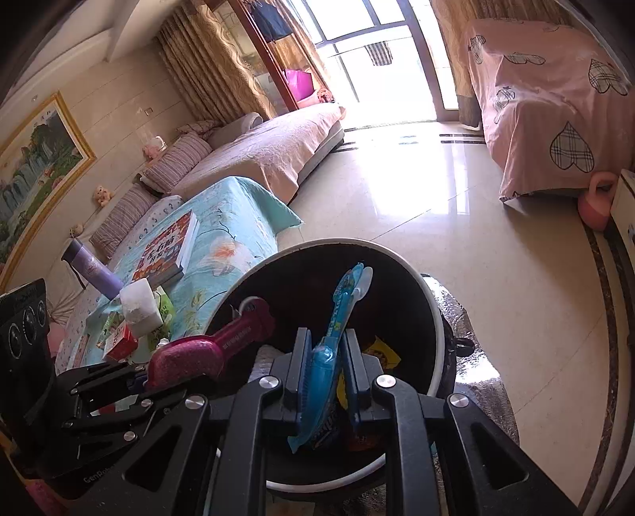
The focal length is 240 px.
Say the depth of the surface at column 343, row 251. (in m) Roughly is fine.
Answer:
I'd say 0.21 m.
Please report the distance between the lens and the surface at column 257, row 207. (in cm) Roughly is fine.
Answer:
64 cm, roughly.
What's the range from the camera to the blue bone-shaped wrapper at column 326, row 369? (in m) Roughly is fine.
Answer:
The blue bone-shaped wrapper at column 326, row 369 sits about 0.10 m away.
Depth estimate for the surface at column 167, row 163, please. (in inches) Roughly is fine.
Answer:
68 in from the camera.
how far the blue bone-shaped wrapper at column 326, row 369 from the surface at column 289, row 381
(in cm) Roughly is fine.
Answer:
My estimate is 3 cm.
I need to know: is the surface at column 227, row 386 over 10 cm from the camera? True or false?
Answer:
True.
